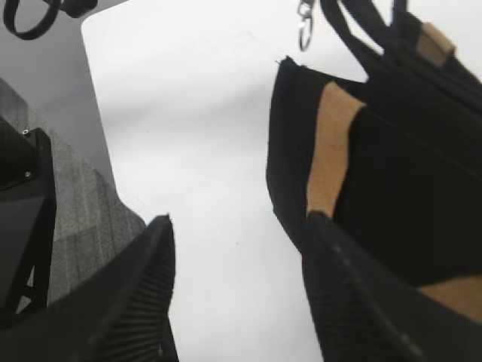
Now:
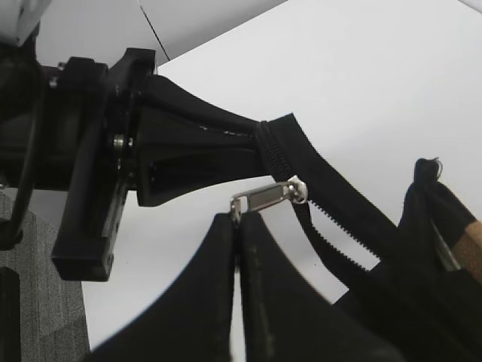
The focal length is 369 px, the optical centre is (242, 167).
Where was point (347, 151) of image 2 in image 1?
[342, 60]
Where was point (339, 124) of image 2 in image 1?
[337, 39]
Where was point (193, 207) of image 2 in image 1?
[209, 98]
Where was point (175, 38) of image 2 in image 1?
out of view
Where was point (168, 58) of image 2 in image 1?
out of view
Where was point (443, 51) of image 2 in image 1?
out of view
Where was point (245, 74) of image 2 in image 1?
out of view
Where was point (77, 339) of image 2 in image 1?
[70, 257]
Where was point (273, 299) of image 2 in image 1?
on the gripper
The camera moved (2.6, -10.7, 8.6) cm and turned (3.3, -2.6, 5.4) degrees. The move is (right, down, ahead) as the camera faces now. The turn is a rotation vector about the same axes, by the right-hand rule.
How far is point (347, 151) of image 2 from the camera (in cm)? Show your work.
In image 1: (342, 60)
Lens distortion: small
Without the rotation = (342, 60) rotated by (-3.3, 2.6, -5.4) degrees = (349, 72)
Parallax in y = 72 − 151 = -79 px
Pixels from centre = 72 − 167 = -95 px
Depth = (focal length × move down − pixels from centre × move ahead) ÷ parallax = (369 × (-10.7) − (-95) × 8.6) ÷ (-79) = (-3948.3 − (-817)) ÷ (-79) = -3131.3 ÷ (-79) = 39.6 cm
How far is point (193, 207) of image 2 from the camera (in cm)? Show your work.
In image 1: (209, 98)
Lens distortion: small
Without the rotation = (209, 98) rotated by (-3.3, 2.6, -5.4) degrees = (221, 123)
Parallax in y = 123 − 207 = -84 px
Pixels from centre = 123 − 167 = -44 px
Depth = (focal length × move down − pixels from centre × move ahead) ÷ parallax = (369 × (-10.7) − (-44) × 8.6) ÷ (-84) = (-3948.3 − (-378.4)) ÷ (-84) = -3569.9 ÷ (-84) = 42.5 cm
